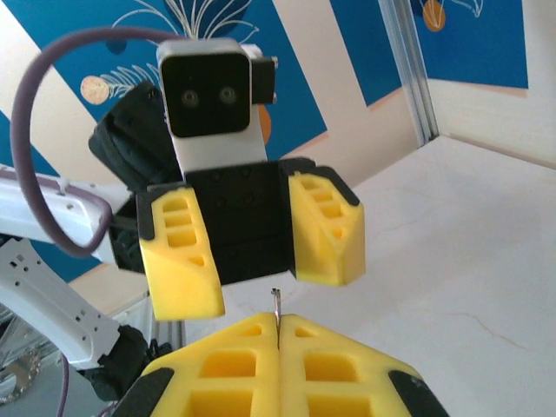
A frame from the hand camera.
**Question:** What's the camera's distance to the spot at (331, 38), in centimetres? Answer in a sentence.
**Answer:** Looking through the camera, the spot at (331, 38) is about 71.2 cm away.

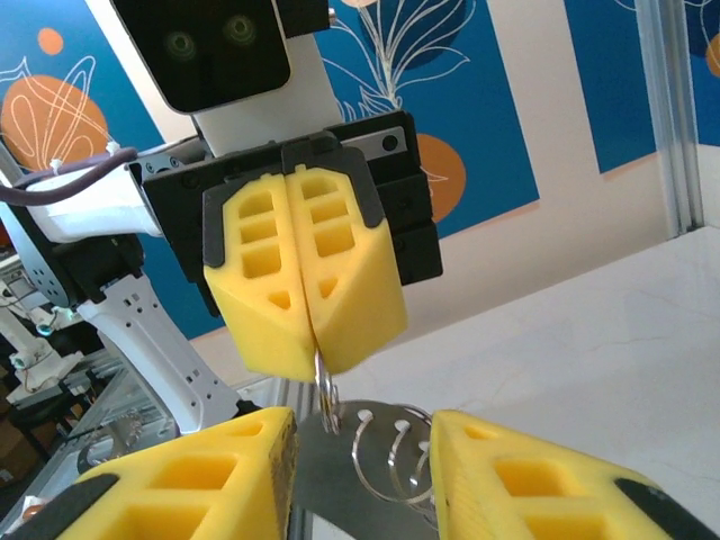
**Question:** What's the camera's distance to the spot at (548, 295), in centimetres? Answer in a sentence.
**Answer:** Looking through the camera, the spot at (548, 295) is about 73.0 cm away.

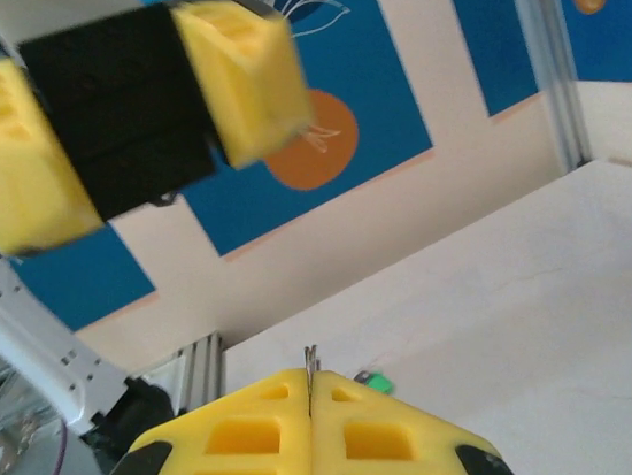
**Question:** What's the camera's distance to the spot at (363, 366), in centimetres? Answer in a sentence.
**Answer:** Looking through the camera, the spot at (363, 366) is about 57.9 cm away.

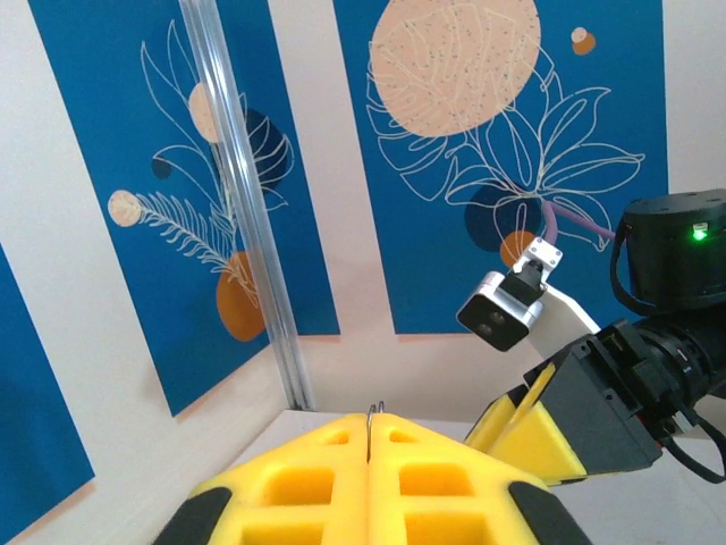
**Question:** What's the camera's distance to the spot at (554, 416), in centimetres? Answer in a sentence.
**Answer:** Looking through the camera, the spot at (554, 416) is about 20.2 cm away.

